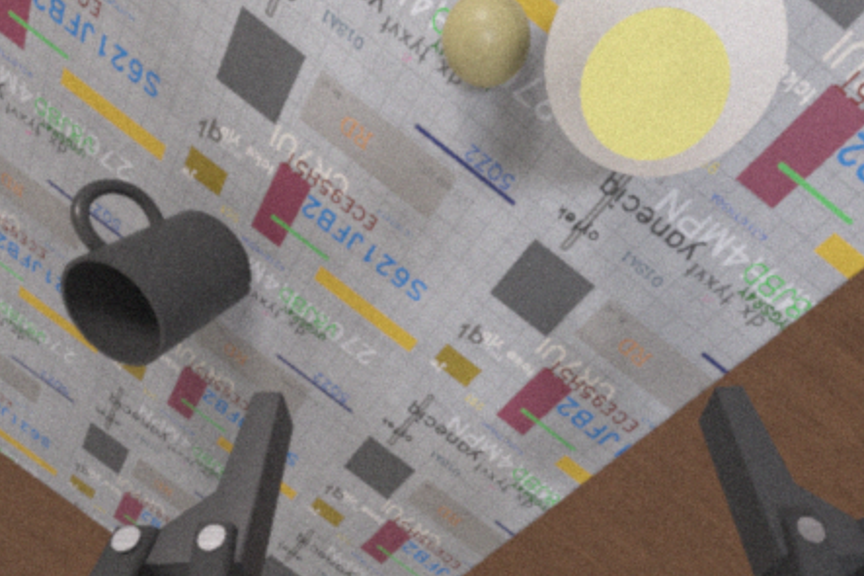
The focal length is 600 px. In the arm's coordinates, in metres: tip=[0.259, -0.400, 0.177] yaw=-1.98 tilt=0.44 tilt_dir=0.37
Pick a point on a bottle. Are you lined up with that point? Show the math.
Bottle: pixel (666, 51)
Spot straight below the gripper: (598, 170)
Offset right in the picture: about 0.026 m
Offset up in the picture: about 0.071 m
Picture right, in the arm's axes = (cos(yaw), sin(yaw)) = (cos(-1.98), sin(-1.98)) = (-0.398, -0.917)
Picture up, in the arm's axes = (-sin(yaw), cos(yaw)) = (0.917, -0.398)
Move = offset right * picture right + offset up * picture up = 0.026 * (-0.398, -0.917) + 0.071 * (0.917, -0.398) = (0.055, -0.052) m
New position = tip + move = (0.259, -0.400) + (0.055, -0.052) = (0.314, -0.452) m
Length of the move = sqrt(0.055^2 + (-0.052)^2) = 0.076 m
Lined up (within 0.02 m)? 0.076 >= 0.02, so no
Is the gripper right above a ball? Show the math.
Ball: pixel (486, 38)
Spot straight below the gripper: (598, 170)
Offset right in the picture: about -0.051 m
Offset up in the picture: about 0.066 m
Picture right, in the arm's axes = (cos(yaw), sin(yaw)) = (cos(-1.98), sin(-1.98)) = (-0.398, -0.917)
Picture up, in the arm's axes = (-sin(yaw), cos(yaw)) = (0.917, -0.398)
Move = offset right * picture right + offset up * picture up = -0.051 * (-0.398, -0.917) + 0.066 * (0.917, -0.398) = (0.081, 0.020) m
New position = tip + move = (0.259, -0.400) + (0.081, 0.020) = (0.340, -0.380) m
Length of the move = sqrt(0.081^2 + 0.020^2) = 0.083 m
Lined up (within 0.02 m)? 0.083 >= 0.02, so no
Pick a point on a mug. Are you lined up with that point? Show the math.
Mug: pixel (166, 266)
Spot straight below the gripper: (598, 170)
Offset right in the picture: about -0.244 m
Offset up in the picture: about -0.059 m
Picture right, in the arm's axes = (cos(yaw), sin(yaw)) = (cos(-1.98), sin(-1.98)) = (-0.398, -0.917)
Picture up, in the arm's axes = (-sin(yaw), cos(yaw)) = (0.917, -0.398)
Move = offset right * picture right + offset up * picture up = -0.244 * (-0.398, -0.917) + (-0.059) * (0.917, -0.398) = (0.043, 0.247) m
New position = tip + move = (0.259, -0.400) + (0.043, 0.247) = (0.302, -0.153) m
Length of the move = sqrt(0.043^2 + 0.247^2) = 0.251 m
Lined up (within 0.02 m)? 0.251 >= 0.02, so no
